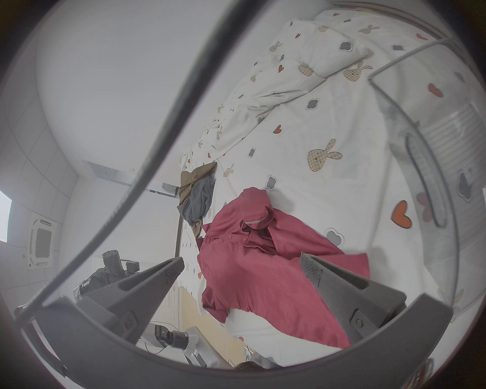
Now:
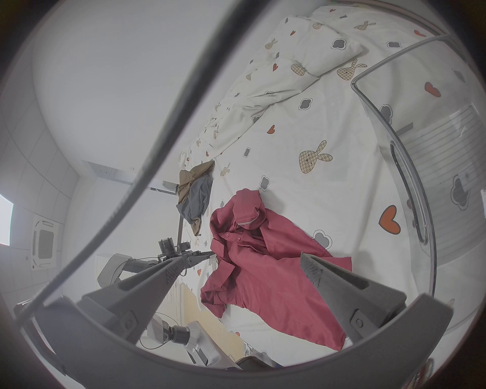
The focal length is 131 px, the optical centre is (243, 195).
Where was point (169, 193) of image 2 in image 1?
[169, 196]
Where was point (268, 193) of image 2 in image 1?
[276, 192]
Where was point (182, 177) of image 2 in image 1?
[183, 178]
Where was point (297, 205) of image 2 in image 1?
[307, 203]
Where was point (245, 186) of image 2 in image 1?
[252, 184]
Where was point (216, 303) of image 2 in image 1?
[218, 307]
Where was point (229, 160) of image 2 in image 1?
[233, 161]
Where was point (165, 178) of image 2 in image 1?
[165, 181]
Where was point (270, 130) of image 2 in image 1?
[276, 130]
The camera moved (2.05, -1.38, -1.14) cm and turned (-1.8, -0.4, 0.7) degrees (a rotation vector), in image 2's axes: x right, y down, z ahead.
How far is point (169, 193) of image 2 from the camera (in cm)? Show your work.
In image 1: (169, 196)
Lens distortion: too large to triangulate
Depth by eye ≈ 345.0 cm
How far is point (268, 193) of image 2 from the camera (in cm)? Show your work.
In image 1: (276, 192)
Lens distortion: small
With the camera's turn undone = (276, 192) rotated by (1.8, 0.4, -0.7) degrees = (277, 187)
Shift in x = 277 - 268 = 9 px, too small to triangulate
Depth by eye ≈ 37.2 cm
